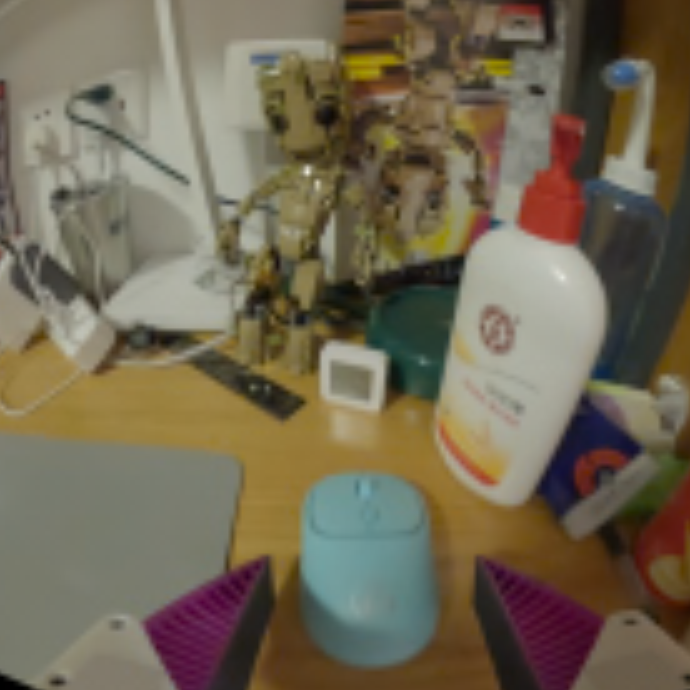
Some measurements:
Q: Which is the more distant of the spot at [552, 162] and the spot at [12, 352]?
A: The spot at [12, 352].
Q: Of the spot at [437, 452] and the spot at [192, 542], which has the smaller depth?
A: The spot at [192, 542].
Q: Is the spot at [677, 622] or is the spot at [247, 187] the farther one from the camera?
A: The spot at [247, 187].
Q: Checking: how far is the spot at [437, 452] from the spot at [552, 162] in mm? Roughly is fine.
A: 186 mm.
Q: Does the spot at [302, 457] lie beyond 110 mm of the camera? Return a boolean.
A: True
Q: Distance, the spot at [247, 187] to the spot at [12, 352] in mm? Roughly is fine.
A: 303 mm.
